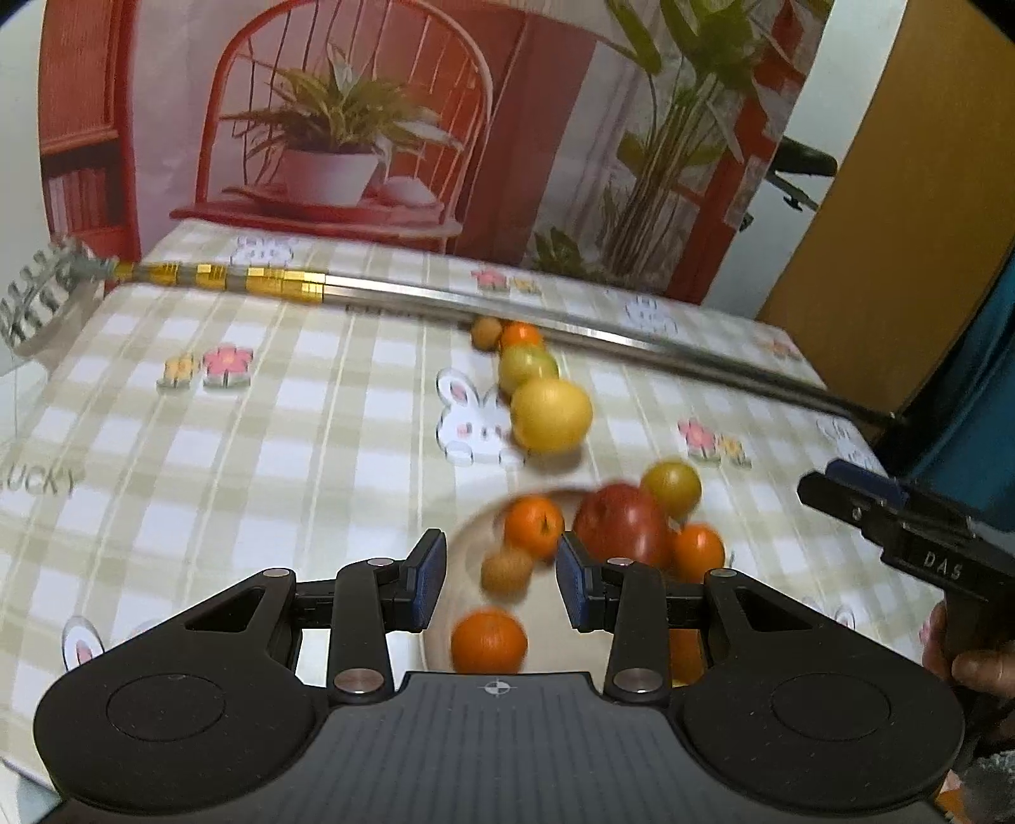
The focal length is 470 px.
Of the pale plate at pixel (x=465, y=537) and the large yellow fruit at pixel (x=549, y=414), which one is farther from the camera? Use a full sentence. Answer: Between the large yellow fruit at pixel (x=549, y=414) and the pale plate at pixel (x=465, y=537), the greater distance from the camera belongs to the large yellow fruit.
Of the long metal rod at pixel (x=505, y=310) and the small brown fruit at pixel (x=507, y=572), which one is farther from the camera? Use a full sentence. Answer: Between the small brown fruit at pixel (x=507, y=572) and the long metal rod at pixel (x=505, y=310), the greater distance from the camera belongs to the long metal rod.
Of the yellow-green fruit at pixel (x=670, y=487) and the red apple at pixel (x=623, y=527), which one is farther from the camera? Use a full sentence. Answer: Between the red apple at pixel (x=623, y=527) and the yellow-green fruit at pixel (x=670, y=487), the greater distance from the camera belongs to the yellow-green fruit.
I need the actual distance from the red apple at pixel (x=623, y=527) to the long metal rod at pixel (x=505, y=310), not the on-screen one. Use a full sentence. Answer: The 3D distance between the red apple at pixel (x=623, y=527) and the long metal rod at pixel (x=505, y=310) comes to 0.251 m.
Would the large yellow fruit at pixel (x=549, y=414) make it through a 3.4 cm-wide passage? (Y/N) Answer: N
